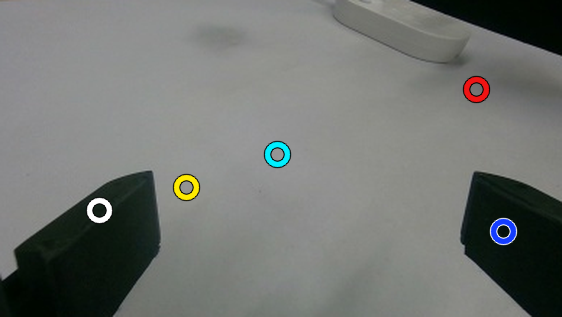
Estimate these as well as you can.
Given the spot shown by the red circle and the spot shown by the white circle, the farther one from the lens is the spot shown by the red circle.
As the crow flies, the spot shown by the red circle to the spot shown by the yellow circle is 0.320 m.
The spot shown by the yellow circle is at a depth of 0.183 m.
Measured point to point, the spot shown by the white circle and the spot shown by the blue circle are 0.089 m apart.
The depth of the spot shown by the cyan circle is 0.216 m.
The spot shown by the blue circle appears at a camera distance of 0.069 m.
